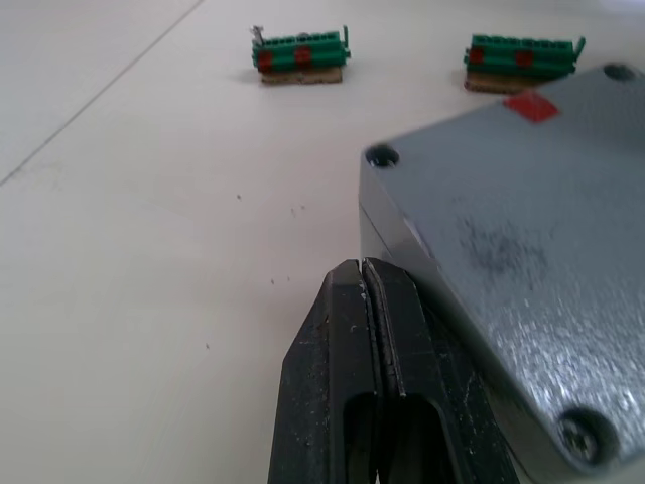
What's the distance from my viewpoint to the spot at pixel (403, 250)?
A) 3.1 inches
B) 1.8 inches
A) 3.1 inches
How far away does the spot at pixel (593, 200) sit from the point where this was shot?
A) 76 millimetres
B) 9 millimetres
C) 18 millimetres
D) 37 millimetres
A) 76 millimetres
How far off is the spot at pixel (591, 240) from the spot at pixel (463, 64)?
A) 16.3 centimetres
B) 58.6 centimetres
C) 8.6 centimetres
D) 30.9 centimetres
A) 16.3 centimetres
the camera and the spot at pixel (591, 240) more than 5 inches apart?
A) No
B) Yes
A) No
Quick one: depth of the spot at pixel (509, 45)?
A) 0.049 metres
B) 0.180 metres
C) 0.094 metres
B) 0.180 metres
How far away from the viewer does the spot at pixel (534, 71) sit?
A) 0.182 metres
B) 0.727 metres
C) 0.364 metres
A) 0.182 metres
